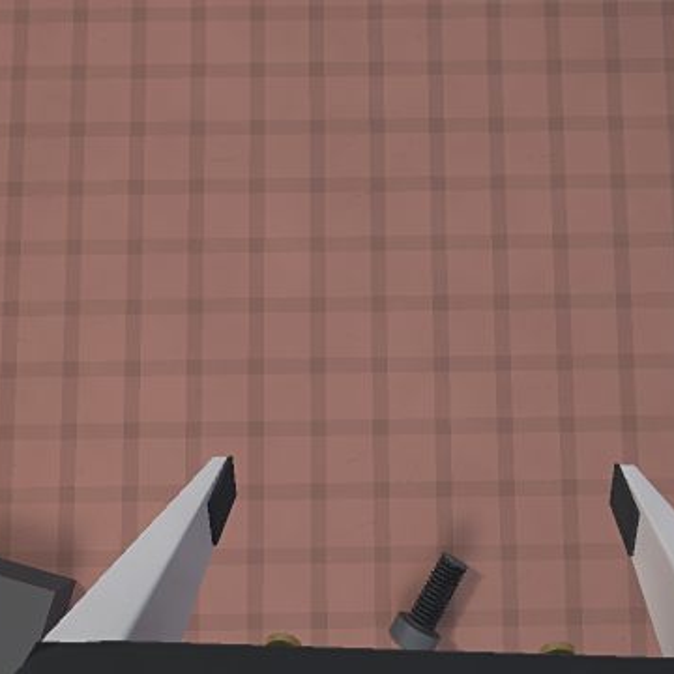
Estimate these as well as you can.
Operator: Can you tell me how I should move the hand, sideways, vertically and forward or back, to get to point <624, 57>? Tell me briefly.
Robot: 11.1 cm to the right, 6.4 cm up and 32.0 cm forward in the gripper frame.
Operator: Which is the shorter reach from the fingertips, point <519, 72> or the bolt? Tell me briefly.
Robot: The closer one is the bolt.
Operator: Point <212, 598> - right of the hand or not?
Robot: no
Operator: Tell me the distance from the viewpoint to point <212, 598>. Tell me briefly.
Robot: Roughly 38.5 cm.
